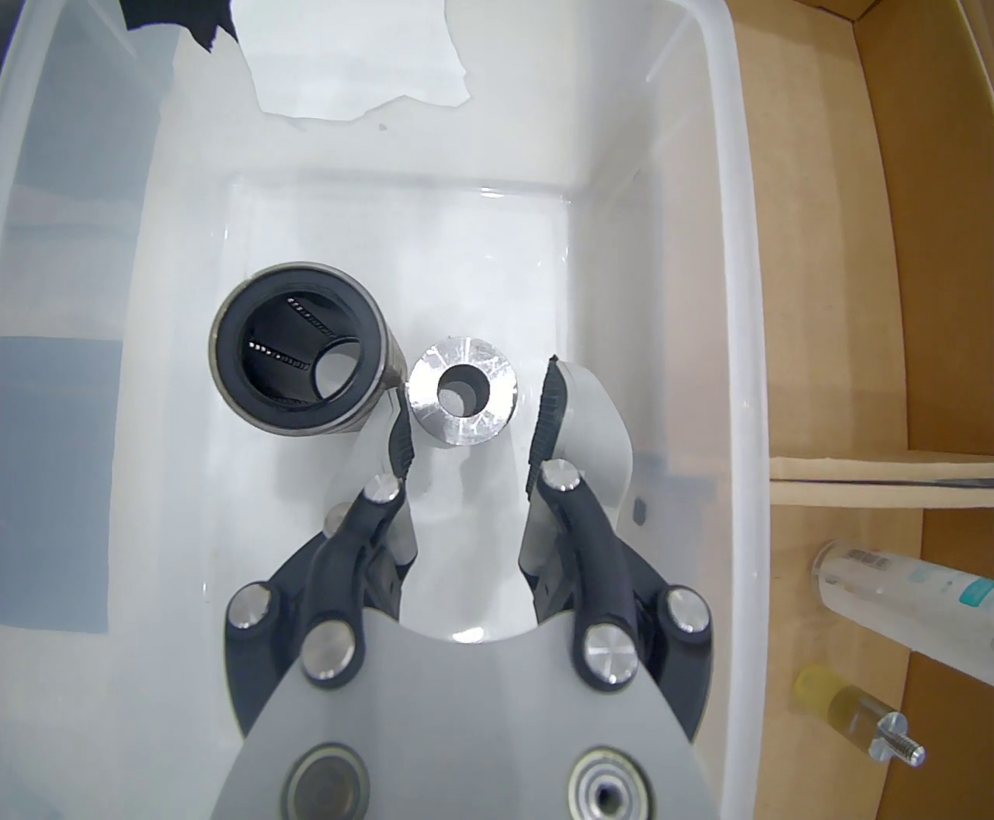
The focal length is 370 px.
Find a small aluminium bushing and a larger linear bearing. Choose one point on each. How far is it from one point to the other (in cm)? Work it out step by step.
Small aluminium bushing: at (464, 401), depth ≈ 14.0 cm
Larger linear bearing: at (300, 359), depth ≈ 14.2 cm
Offset in the image plane ≈ 6.5 cm
Depth offset = 14.2 − 14.0 = 0.2 cm
Straight-line distance = √(offset in the image plane² + depth offset²) = √(6.5² + 0.2²) = 6.5 cm
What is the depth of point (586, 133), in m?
0.153
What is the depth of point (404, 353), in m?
0.181
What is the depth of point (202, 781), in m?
0.160
